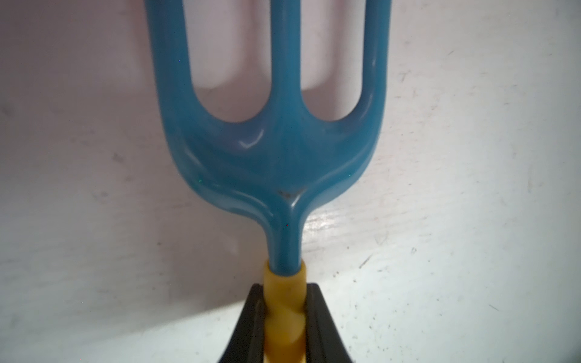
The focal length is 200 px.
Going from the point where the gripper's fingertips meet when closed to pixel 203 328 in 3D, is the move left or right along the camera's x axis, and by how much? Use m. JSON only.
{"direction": "left", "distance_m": 0.041}

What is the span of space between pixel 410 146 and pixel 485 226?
0.081 meters

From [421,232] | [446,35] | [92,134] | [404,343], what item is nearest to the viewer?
[92,134]

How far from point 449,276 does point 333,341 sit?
0.379ft

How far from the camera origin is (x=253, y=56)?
0.240 feet

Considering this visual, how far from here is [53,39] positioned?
60 mm

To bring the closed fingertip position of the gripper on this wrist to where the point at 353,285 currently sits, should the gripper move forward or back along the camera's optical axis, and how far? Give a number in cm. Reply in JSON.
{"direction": "forward", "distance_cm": 1.8}

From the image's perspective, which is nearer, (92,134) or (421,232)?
(92,134)

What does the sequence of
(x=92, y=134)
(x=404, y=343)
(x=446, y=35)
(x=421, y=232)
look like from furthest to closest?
(x=404, y=343) → (x=421, y=232) → (x=446, y=35) → (x=92, y=134)

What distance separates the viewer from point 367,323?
0.123 m

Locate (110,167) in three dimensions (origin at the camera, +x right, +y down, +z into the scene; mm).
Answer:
(-62, -3, 71)

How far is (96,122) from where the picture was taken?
6.7 cm

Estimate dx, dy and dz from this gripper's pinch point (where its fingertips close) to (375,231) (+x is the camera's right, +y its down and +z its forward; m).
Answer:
(0.046, -0.024, 0.012)

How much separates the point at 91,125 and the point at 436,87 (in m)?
0.138

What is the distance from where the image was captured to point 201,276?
92 mm

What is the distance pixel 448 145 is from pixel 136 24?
13.9 cm

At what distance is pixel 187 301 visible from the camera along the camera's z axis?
9.3 centimetres

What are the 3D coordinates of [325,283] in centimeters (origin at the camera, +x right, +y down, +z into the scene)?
(2.0, 5.3, 10.9)

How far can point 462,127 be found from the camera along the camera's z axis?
4.06 inches

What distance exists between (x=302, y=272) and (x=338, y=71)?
0.073 meters

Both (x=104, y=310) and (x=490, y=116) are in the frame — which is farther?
(x=490, y=116)

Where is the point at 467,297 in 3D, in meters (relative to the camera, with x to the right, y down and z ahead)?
(0.124, 0.078, 0.140)

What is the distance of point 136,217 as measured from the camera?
78 mm

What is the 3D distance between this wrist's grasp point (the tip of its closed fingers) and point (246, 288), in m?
0.021

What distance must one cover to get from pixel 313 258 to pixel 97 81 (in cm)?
10.7

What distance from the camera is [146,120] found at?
0.071m
